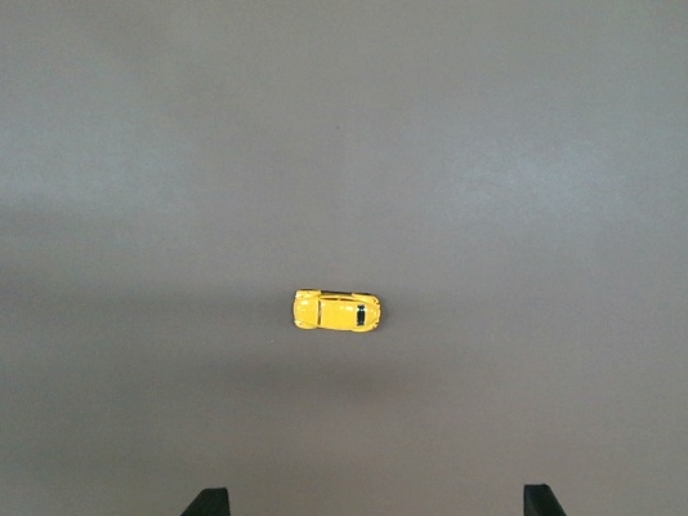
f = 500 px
- Work out how long the yellow beetle car is. (in inches) Answer in JSON.
- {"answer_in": 4.1}
- Quick check: width of the yellow beetle car (inches)? Answer in JSON.
- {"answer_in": 1.8}
